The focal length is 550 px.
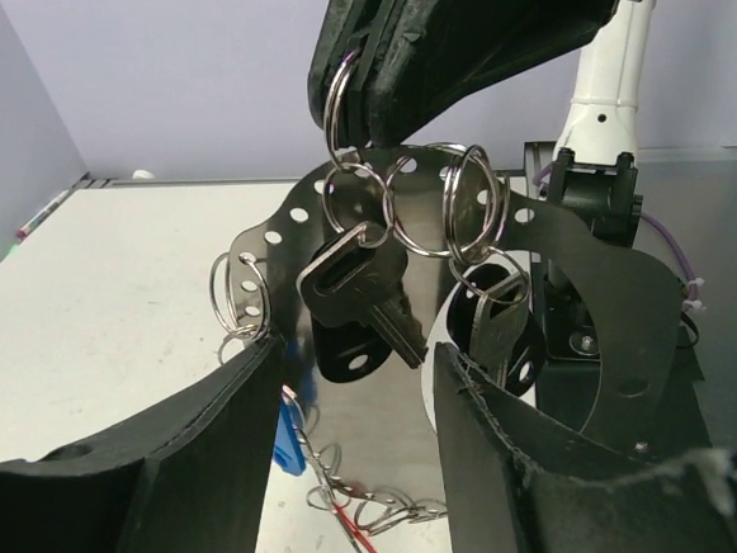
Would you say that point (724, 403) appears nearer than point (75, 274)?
Yes

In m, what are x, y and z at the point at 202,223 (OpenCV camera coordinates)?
(-0.228, -0.072, 0.759)

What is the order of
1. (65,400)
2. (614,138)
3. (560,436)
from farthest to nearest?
(65,400) > (614,138) > (560,436)

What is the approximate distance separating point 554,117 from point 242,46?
44.5cm

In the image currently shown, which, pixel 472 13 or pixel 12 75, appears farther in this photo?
pixel 12 75

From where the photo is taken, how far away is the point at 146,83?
2.743 feet

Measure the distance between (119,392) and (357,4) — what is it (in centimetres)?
52.4

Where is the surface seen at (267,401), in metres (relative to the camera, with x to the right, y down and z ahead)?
(-0.023, 0.029, 0.127)

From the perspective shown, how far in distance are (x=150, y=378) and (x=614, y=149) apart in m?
0.475

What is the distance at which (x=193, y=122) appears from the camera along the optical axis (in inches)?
33.95

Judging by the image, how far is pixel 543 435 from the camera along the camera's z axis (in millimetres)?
81

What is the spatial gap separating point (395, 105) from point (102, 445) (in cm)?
7.2

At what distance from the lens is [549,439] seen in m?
0.080

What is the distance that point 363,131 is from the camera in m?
0.103

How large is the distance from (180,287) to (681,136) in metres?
0.676

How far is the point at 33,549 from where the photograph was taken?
1.91 inches

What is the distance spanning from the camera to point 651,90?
699mm

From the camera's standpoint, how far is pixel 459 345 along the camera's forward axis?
5.05 inches

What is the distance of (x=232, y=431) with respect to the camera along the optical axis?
0.326ft

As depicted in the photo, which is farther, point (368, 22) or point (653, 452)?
point (653, 452)

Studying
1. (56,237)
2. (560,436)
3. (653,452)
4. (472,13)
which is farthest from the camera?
(56,237)

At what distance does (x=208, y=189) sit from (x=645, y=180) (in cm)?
60.6

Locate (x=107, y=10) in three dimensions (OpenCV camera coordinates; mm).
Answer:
(-367, -373, 776)
